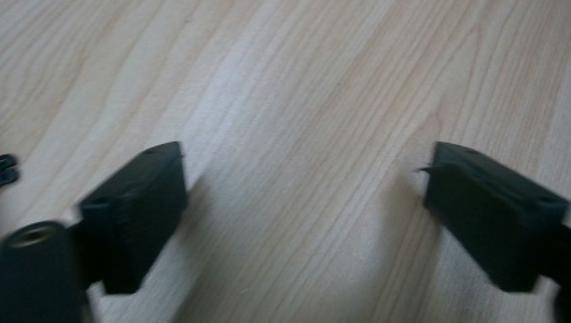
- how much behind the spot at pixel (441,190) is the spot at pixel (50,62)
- 39 mm
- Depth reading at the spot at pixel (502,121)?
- 116 mm
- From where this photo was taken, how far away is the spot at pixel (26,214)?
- 100 mm
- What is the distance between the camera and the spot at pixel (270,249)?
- 98 mm
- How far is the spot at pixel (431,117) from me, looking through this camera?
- 117 mm
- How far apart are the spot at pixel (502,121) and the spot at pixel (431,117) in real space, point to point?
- 29 mm
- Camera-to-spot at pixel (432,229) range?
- 101 mm
